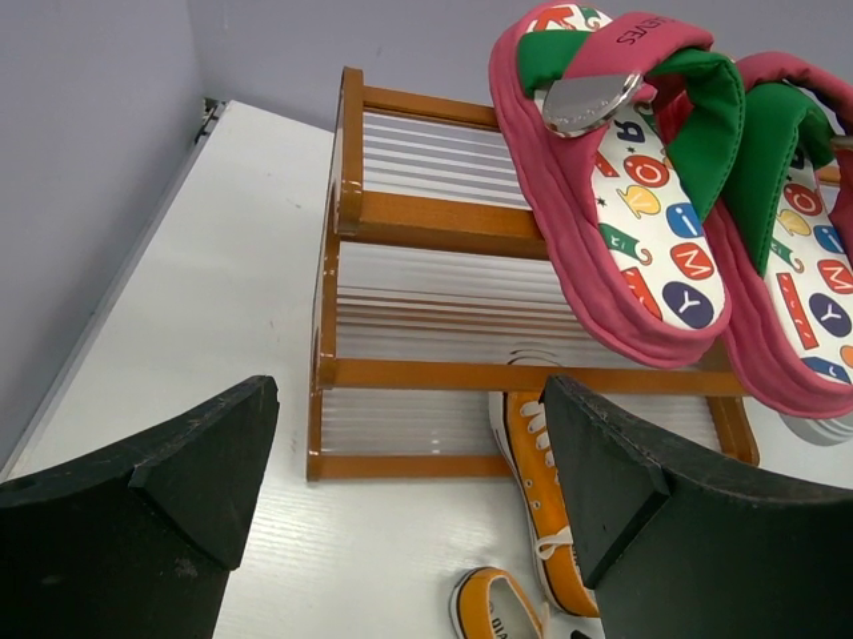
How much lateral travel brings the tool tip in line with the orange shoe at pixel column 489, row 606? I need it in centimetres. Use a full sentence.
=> Taken left-right from the claw, the orange shoe at pixel column 489, row 606 is located 5.4 cm to the right.
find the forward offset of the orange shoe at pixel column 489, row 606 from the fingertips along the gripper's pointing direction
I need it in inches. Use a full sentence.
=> Measured along the approach axis, the fingertips are short of the orange shoe at pixel column 489, row 606 by 0.3 in.
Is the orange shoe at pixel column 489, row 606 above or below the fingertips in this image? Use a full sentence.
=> In the image, the orange shoe at pixel column 489, row 606 is below the fingertips.
